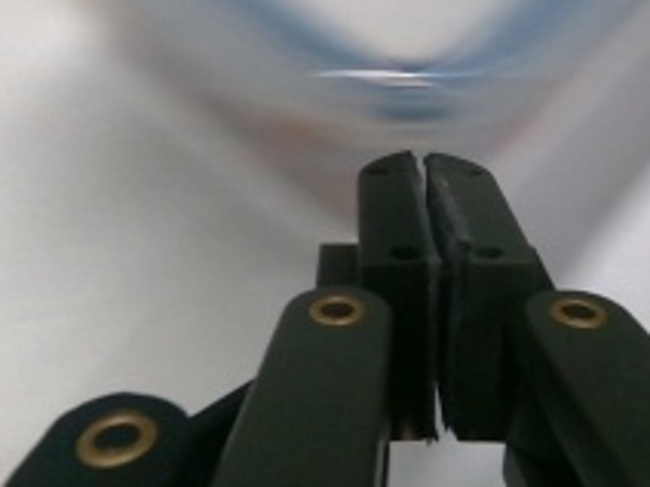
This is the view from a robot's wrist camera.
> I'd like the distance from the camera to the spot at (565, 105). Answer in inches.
6.6
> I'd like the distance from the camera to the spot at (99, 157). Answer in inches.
6.5
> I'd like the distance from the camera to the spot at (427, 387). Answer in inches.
3.4
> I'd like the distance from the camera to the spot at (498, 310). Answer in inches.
3.2
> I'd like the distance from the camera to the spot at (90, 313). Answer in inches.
5.8
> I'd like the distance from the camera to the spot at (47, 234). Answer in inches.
6.2
